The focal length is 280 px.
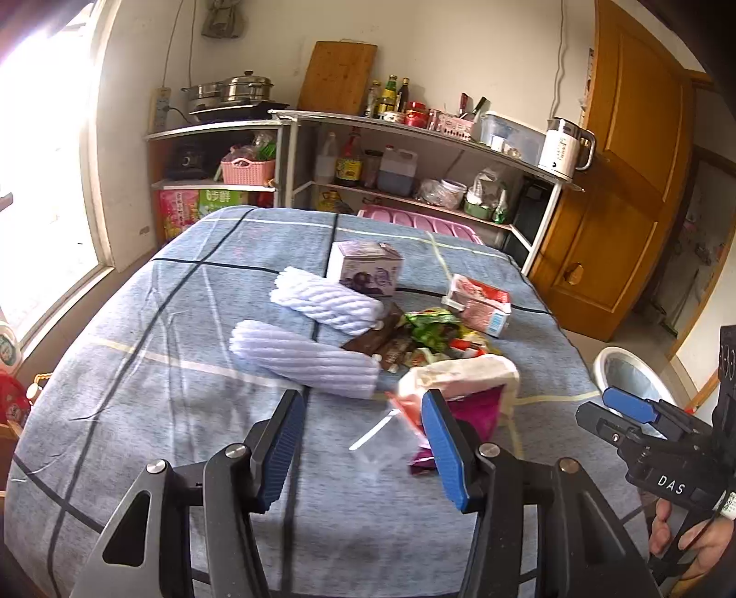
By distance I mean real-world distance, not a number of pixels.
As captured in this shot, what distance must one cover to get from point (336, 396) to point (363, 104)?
1.36 meters

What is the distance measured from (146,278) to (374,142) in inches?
47.18

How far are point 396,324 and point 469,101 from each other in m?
1.38

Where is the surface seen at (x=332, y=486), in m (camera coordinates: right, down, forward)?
(-0.020, 0.101, 0.151)

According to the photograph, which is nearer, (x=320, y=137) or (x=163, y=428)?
(x=163, y=428)

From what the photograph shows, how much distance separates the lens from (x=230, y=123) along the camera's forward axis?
2.487ft

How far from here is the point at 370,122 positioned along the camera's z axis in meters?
0.77

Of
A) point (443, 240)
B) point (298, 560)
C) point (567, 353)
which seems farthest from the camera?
point (443, 240)

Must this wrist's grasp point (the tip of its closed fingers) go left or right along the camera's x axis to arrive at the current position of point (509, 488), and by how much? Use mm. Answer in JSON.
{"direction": "right", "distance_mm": 38}

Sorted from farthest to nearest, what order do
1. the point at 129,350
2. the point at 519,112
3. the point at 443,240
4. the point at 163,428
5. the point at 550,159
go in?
the point at 519,112 > the point at 550,159 > the point at 443,240 > the point at 129,350 > the point at 163,428

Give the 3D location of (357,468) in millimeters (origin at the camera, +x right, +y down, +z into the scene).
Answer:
(-5, 95, 166)

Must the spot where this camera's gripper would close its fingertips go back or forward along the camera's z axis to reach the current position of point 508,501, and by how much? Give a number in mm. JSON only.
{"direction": "back", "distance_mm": 78}

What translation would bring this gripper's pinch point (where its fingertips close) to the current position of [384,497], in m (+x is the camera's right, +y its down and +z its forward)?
(0.012, 0.074, 0.020)

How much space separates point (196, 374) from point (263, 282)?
5.48 inches

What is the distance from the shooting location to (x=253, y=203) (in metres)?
1.10

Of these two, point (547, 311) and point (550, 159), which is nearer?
point (547, 311)

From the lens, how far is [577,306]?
1.20 m

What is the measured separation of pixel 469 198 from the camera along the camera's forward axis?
3.808 ft

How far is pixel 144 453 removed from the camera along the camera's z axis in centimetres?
13.1

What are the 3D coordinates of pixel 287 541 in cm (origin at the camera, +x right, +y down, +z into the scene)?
(-4.3, 12.1, 11.7)

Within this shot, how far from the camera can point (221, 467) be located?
65mm

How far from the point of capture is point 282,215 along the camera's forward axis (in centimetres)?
45.7

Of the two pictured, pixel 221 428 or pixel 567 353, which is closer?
pixel 221 428

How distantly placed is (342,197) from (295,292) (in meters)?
1.19

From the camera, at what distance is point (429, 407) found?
107 mm

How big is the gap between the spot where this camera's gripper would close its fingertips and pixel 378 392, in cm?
9.1

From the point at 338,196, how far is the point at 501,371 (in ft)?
4.26
